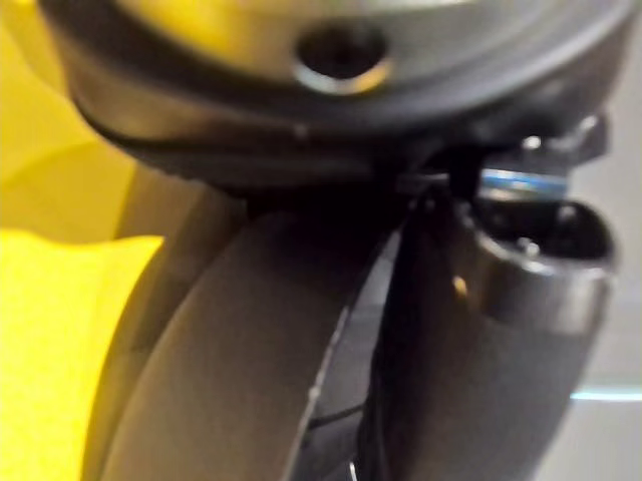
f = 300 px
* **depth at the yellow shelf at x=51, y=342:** 72 millimeters
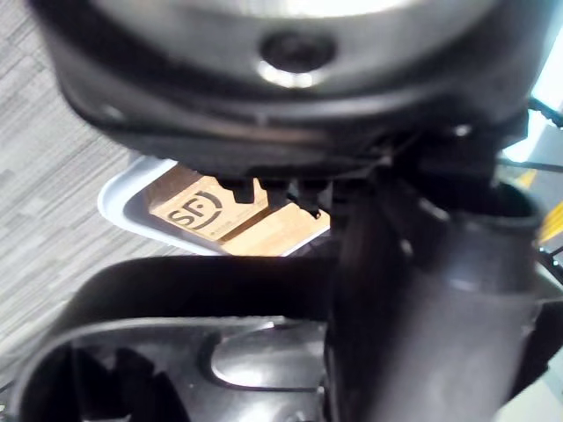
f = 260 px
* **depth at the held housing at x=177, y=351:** 84 millimeters
